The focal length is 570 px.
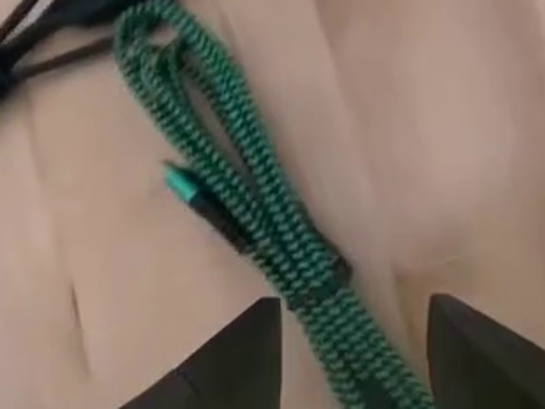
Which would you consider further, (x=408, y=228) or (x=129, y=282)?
(x=129, y=282)

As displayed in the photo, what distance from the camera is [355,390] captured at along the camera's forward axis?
133 mm

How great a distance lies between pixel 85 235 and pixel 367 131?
0.091 m

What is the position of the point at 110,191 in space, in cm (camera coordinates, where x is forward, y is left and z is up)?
(17.6, 4.9, 0.4)

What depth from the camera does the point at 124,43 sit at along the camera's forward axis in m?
0.165

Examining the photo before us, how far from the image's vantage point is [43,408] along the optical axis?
176 millimetres

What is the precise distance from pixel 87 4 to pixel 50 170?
5.2cm

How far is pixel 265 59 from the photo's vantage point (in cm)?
16.3

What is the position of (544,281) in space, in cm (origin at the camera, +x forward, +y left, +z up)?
(13.3, -6.5, -1.8)

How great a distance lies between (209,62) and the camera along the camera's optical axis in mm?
154

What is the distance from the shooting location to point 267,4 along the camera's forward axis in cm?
16.4

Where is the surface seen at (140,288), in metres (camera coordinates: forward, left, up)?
(0.169, 0.038, -0.025)

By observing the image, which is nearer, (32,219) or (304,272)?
(304,272)

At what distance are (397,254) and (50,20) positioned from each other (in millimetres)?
124

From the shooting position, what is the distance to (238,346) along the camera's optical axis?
0.079 meters

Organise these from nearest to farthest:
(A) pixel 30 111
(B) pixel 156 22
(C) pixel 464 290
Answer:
(C) pixel 464 290, (B) pixel 156 22, (A) pixel 30 111

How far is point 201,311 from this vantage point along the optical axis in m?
0.162

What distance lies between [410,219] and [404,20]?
0.053m

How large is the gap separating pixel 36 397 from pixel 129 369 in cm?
3.5

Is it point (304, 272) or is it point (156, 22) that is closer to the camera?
point (304, 272)

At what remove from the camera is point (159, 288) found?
167 mm

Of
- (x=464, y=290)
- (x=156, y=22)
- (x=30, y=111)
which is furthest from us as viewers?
(x=30, y=111)

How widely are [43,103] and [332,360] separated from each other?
12.3 centimetres
